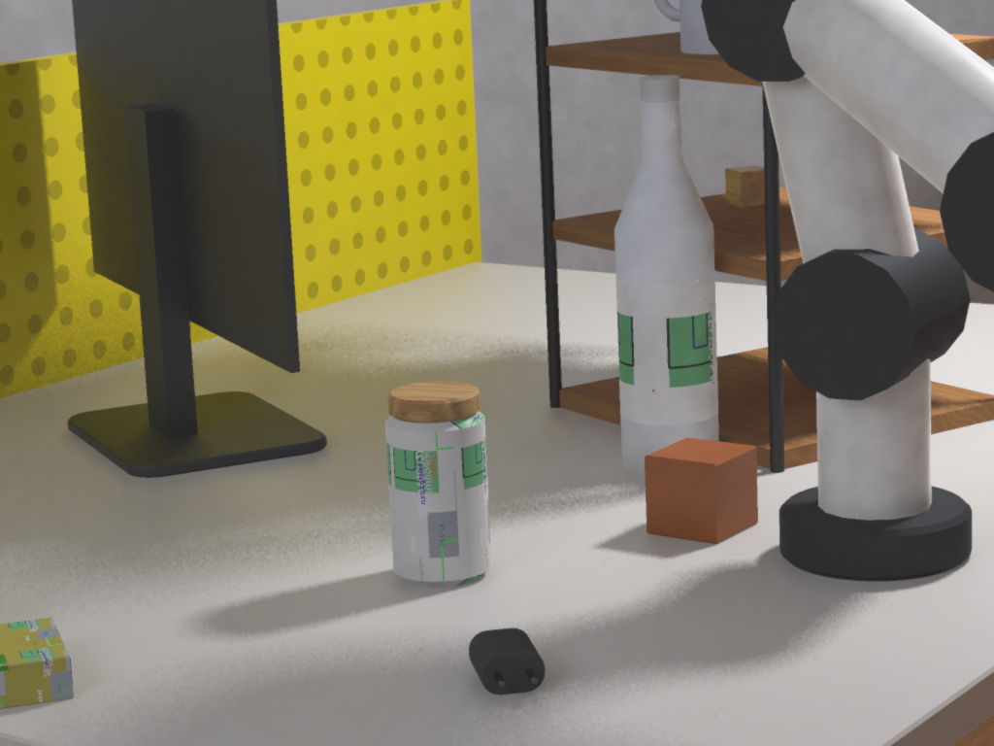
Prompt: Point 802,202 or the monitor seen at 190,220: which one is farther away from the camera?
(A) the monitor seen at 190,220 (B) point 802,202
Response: A

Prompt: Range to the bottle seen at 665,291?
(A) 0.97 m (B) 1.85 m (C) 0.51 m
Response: B

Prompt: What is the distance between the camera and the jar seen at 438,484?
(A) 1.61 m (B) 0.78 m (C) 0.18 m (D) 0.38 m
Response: A

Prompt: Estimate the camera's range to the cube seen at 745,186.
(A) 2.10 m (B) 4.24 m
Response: A

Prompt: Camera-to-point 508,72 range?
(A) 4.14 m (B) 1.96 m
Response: A

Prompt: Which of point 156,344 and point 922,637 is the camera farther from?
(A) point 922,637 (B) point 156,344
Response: B

